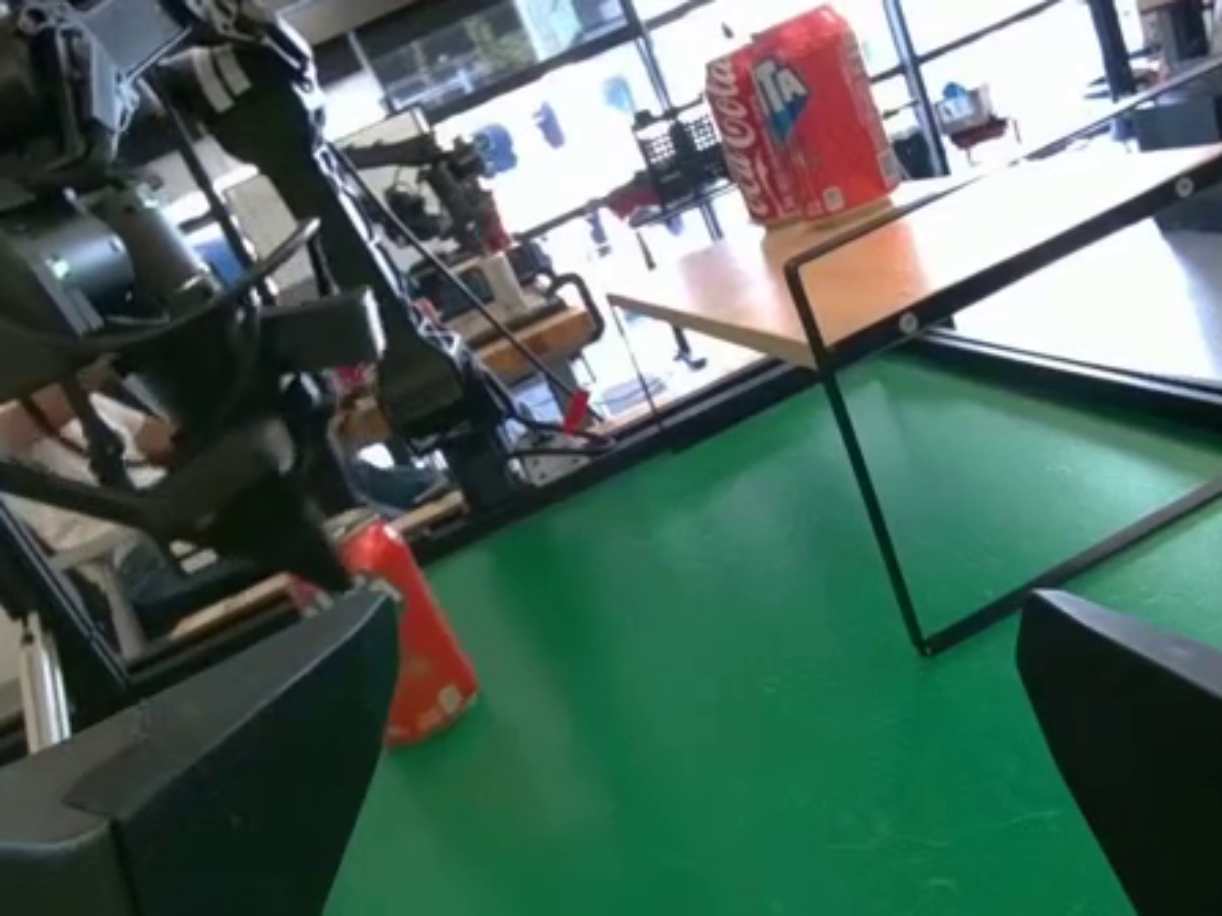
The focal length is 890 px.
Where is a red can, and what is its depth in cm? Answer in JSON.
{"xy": [810, 77], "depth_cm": 52.0}
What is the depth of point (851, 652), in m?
0.420
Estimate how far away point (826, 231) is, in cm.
54.8
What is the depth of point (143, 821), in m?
0.061
